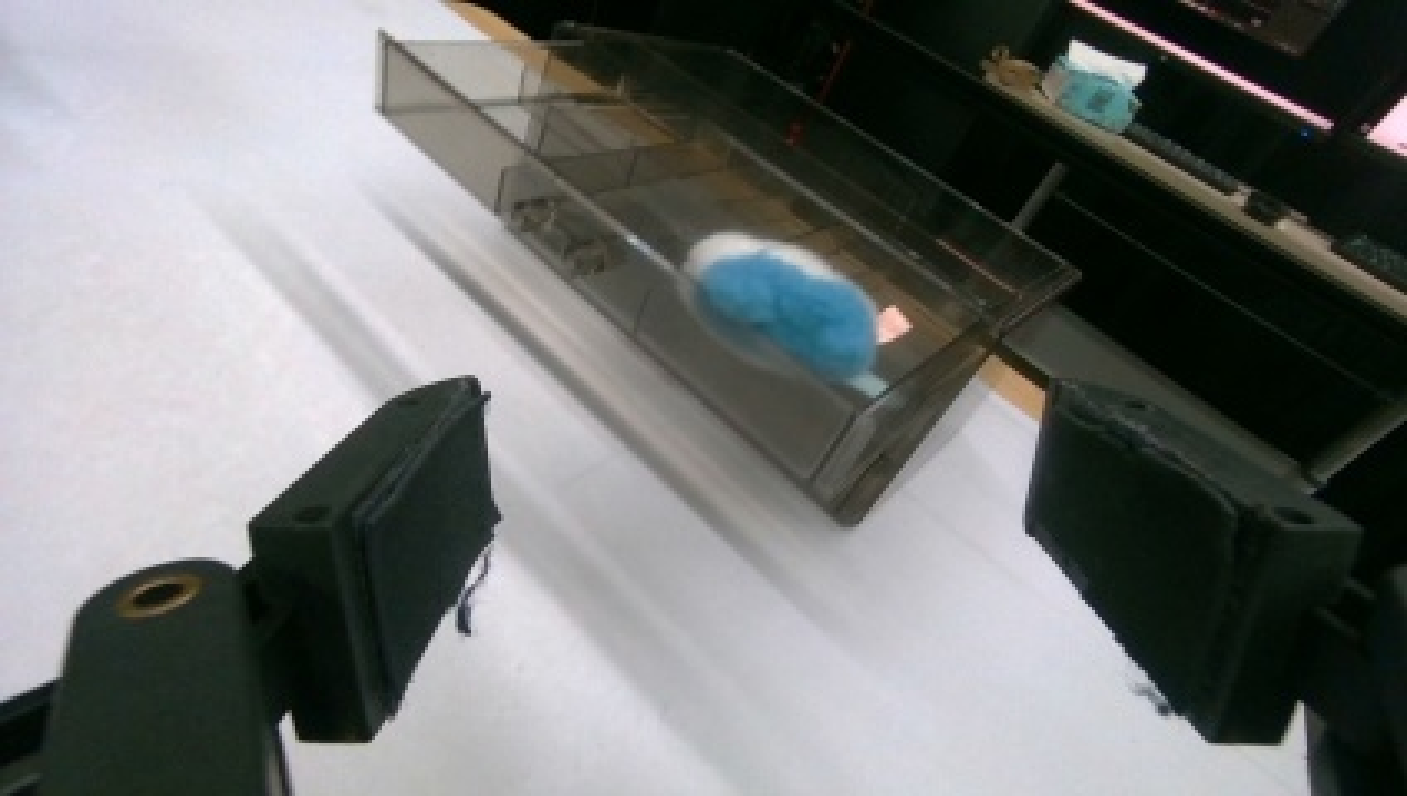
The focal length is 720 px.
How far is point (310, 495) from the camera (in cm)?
6.8
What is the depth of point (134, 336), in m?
0.236
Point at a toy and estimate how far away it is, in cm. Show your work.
Pixel: (781, 310)
Edges: (686, 265), (881, 339)
Size in pixels = √((881 - 686)² + (339 - 265)²) = 209 px
True size ≈ 6.0 cm
Depth = focal length × true size / size in pixels = 720 × 6.0 / 209 = 20.7 cm
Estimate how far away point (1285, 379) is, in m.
1.396
